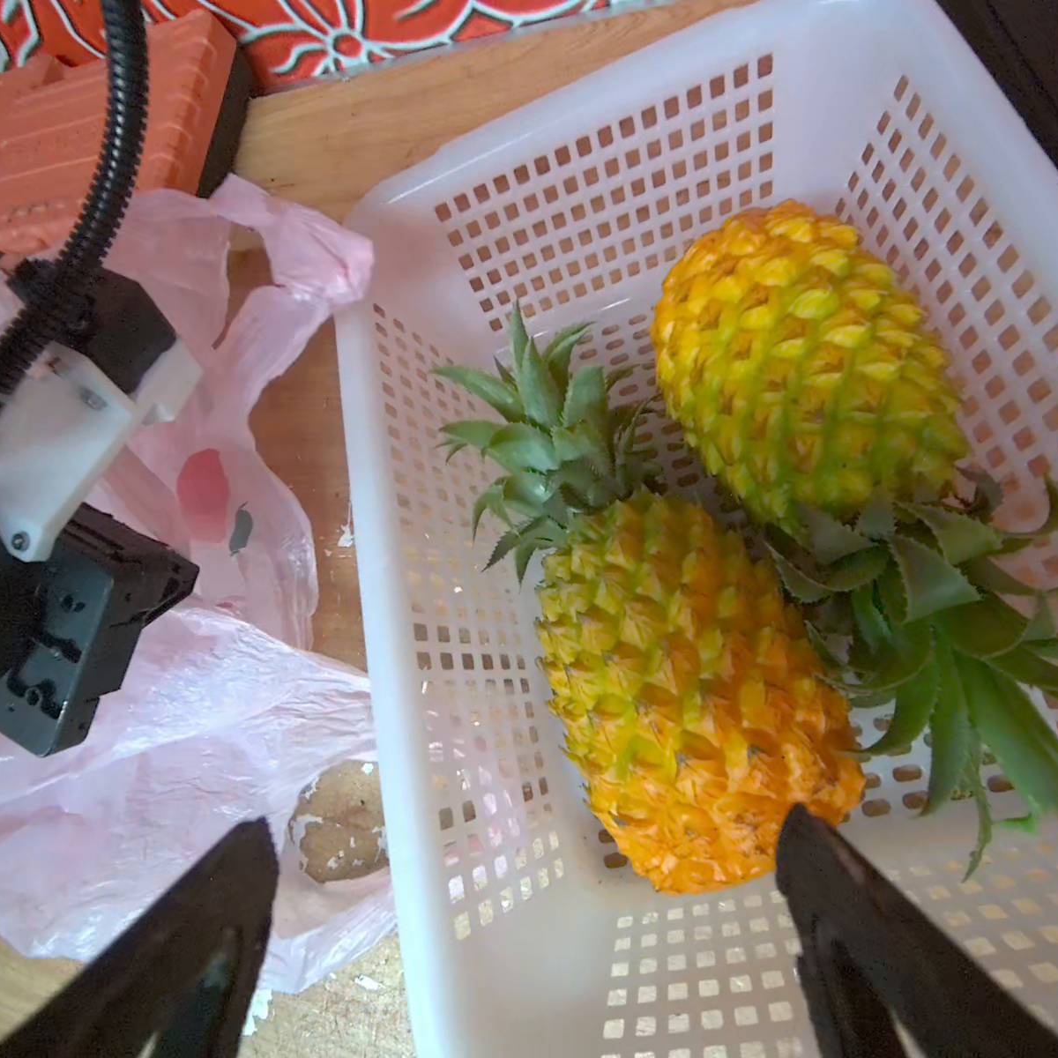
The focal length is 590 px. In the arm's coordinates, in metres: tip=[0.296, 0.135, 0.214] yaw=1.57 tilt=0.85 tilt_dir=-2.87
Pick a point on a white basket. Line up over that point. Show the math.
White basket: pixel (616, 99)
Going straight down, the gripper lands at: (631, 797)
Error right in the image ~ 0.010 m, ignoring height (the point only appears left of the landing spot because of the viewpoint)
Error up in the image ~ 0.267 m
Image right, in the arm's axes = (cos(yaw), sin(yaw)) = (cos(1.57), sin(1.57)) = (0.001, 1.000)
Image up, in the arm's axes = (-sin(yaw), cos(yaw)) = (-1.000, 0.001)
Move = error right * image right + error up * image up = 0.010 * (0.001, 1.000) + 0.267 * (-1.000, 0.001) = (-0.267, 0.010) m
Goal = tip + move = (0.296, 0.135) + (-0.267, 0.010) = (0.029, 0.145) m
Distance to move = sqrt((-0.267)**2 + 0.010**2) = 0.267 m
Lined up before the move (within 0.02 m)? 0.267 >= 0.02, so no
